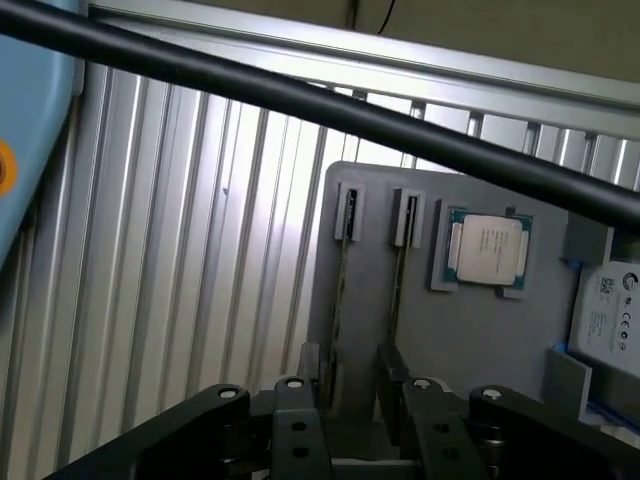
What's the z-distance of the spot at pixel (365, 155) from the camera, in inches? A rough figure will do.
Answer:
10 in
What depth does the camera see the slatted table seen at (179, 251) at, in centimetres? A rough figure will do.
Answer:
26 cm
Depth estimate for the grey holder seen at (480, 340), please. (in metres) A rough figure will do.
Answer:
0.26 m
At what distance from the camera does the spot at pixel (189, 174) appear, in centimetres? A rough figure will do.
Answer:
26 cm
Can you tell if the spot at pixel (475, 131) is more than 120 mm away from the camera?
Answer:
Yes
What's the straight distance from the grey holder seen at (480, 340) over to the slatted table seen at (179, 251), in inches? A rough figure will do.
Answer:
8 in
